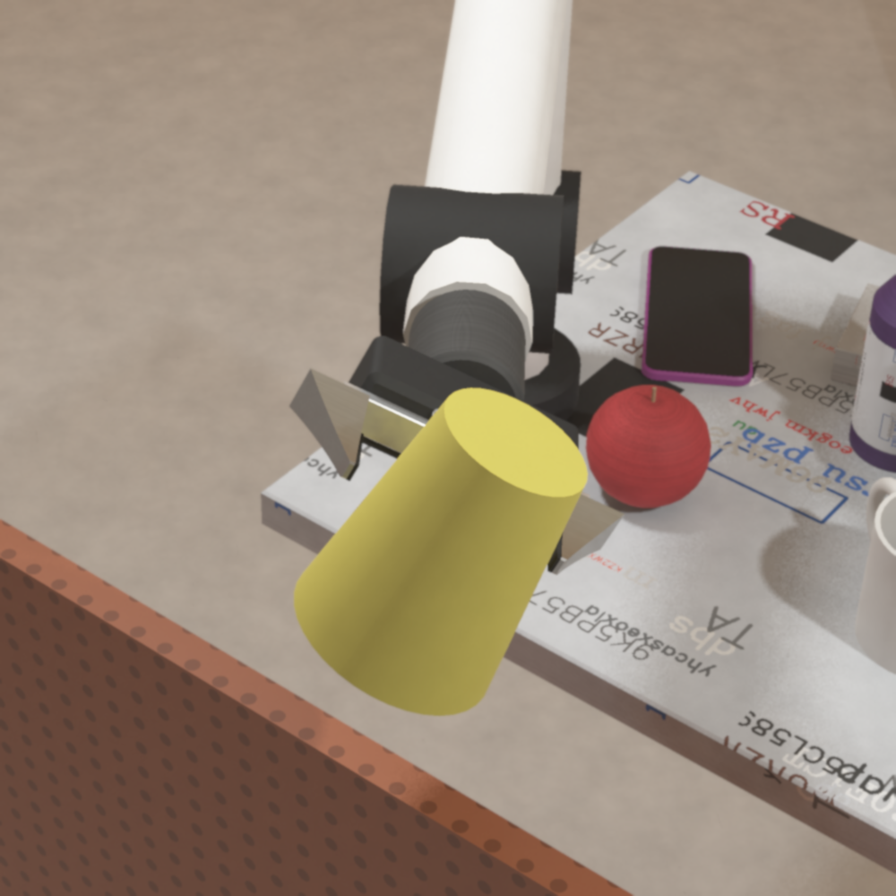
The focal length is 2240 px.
Length of the cup near (443,555) (longest side) (m)? Leave out the unit.
Answer: 0.13
open gripper how much for the cup near (443,555) (m)? Leave out the unit.
Answer: 0.08
